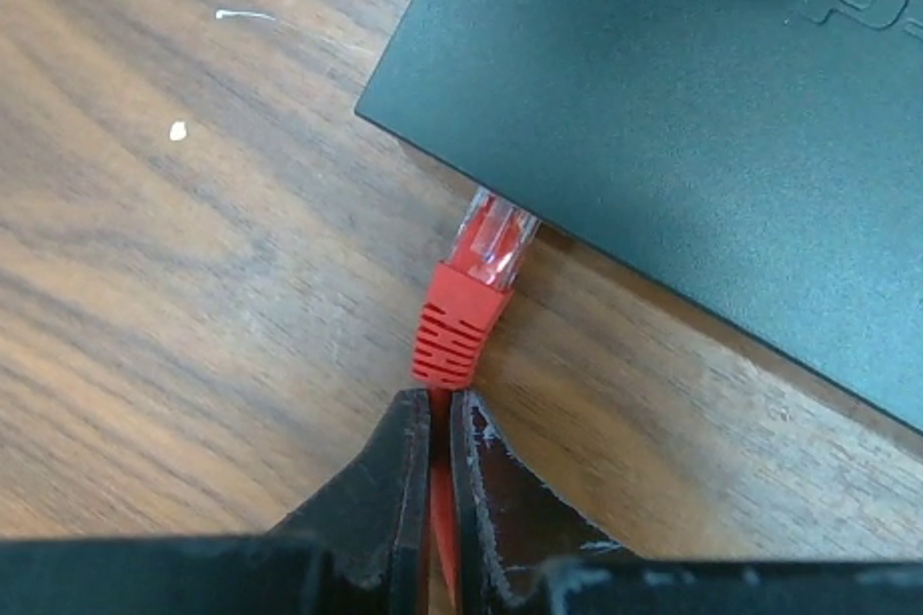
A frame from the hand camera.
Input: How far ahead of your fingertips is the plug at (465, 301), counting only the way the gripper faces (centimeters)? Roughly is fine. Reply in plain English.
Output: Moving straight along its axis, the tool tip reaches the level of the plug at (465, 301) after 1 centimeter.
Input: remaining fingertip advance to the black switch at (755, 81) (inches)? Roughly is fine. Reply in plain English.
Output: Only counting the approach direction, the black switch at (755, 81) is forward of the fingertip plane by 1 inch.
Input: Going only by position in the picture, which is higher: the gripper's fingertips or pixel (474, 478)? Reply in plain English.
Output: In the picture, the gripper's fingertips appear higher than pixel (474, 478).
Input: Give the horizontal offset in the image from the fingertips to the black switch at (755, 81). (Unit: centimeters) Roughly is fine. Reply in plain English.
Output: In the left-right direction, the black switch at (755, 81) is displaced from the claw by 5 centimeters to the right.
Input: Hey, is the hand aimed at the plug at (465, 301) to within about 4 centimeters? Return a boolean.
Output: true
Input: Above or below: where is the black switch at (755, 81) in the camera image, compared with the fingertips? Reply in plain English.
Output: In the camera image, the black switch at (755, 81) is above the fingertips.
